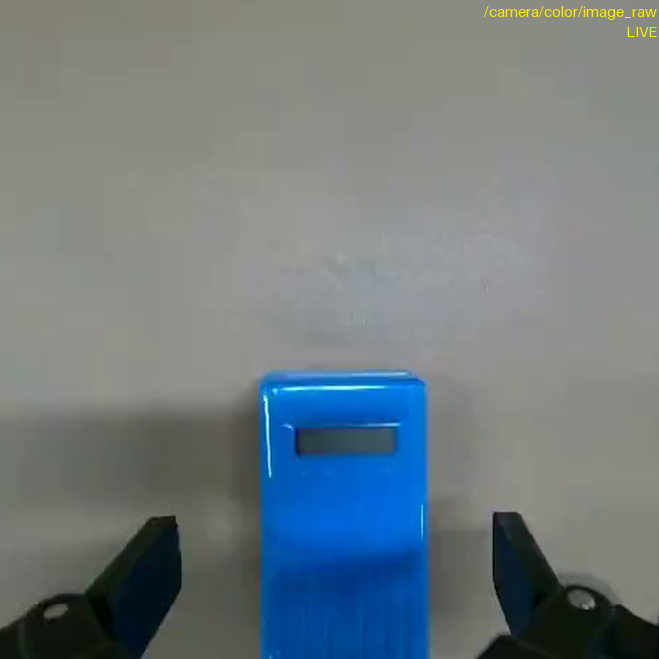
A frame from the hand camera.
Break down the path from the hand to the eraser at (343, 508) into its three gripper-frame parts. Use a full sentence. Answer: To land the fingertips on the eraser at (343, 508), translate the gripper 0.1 centimetres to the right, 0.1 centimetres up and 0.4 centimetres forward.
